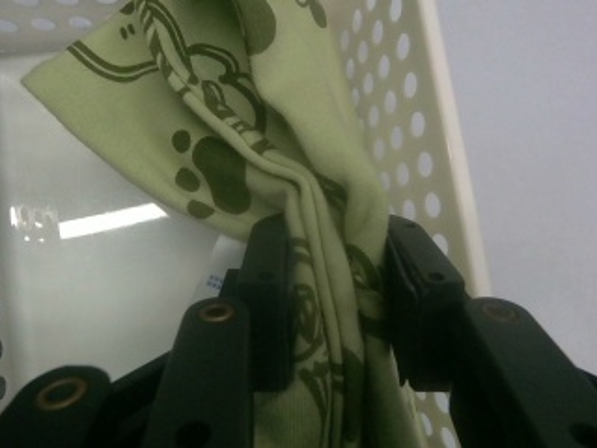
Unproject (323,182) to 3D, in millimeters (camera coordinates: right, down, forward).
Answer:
(6, -10, 95)

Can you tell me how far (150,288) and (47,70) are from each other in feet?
0.341

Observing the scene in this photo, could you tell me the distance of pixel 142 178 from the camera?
0.364 ft

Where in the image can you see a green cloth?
(217, 140)

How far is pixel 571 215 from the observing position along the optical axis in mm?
223

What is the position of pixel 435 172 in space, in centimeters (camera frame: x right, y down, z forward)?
(4.6, -1.7, 13.5)

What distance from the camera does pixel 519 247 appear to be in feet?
0.706

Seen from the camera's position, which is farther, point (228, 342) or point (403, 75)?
point (403, 75)

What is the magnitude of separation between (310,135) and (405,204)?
0.252 feet

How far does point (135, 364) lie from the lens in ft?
0.581

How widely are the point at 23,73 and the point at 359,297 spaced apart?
17.8cm

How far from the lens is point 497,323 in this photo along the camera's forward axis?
66 mm

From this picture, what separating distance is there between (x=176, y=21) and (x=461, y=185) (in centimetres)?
9.5

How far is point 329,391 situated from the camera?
0.273 feet

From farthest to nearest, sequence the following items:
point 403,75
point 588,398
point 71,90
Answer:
point 403,75
point 71,90
point 588,398

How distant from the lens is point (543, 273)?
0.217 metres

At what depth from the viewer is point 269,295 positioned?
74mm

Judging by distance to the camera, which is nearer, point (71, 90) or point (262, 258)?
point (262, 258)
